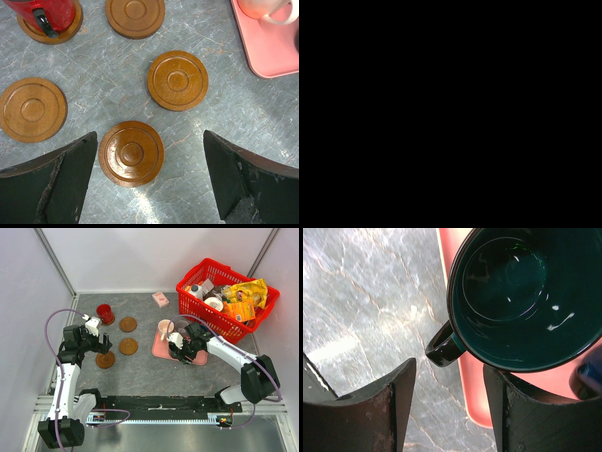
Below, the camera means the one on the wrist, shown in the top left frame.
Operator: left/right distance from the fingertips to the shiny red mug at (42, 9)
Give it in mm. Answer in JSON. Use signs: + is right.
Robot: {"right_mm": -144}
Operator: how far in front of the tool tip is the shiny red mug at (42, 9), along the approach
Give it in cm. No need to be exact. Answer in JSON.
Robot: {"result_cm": 18}
